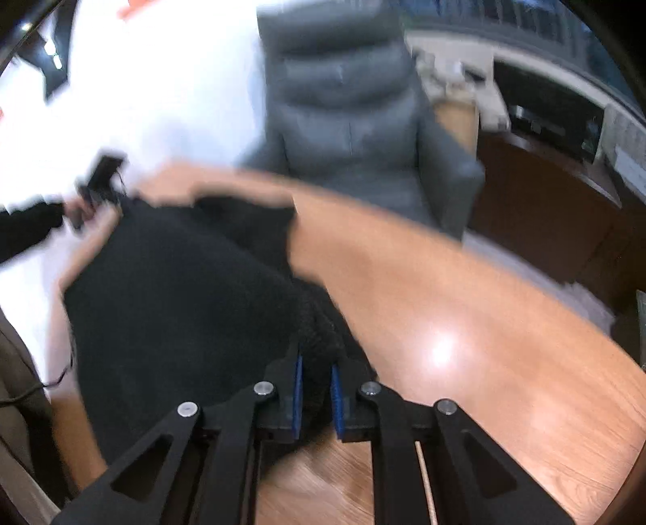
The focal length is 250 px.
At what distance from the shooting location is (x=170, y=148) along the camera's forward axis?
739 mm

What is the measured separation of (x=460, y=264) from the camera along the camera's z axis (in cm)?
19.1

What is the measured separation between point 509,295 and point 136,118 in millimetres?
1054

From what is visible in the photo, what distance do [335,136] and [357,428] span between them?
2.876 feet

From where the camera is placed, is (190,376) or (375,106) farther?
(375,106)

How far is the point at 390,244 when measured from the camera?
0.719ft

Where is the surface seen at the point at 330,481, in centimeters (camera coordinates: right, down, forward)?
(1.2, 13.6, 12.2)

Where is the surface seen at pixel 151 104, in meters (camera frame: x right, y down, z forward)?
(-0.570, -0.608, 0.582)

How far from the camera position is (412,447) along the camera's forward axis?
49 millimetres

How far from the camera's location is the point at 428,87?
609mm

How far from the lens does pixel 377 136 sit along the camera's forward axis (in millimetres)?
723

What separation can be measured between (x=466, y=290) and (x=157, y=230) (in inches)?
13.49

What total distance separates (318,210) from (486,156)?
909mm

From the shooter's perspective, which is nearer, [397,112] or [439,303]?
[439,303]

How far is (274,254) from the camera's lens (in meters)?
0.228

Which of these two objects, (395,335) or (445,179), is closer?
(395,335)

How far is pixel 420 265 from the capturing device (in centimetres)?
20.0

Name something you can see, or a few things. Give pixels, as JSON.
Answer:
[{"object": "dark wooden cabinet", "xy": [544, 193]}]
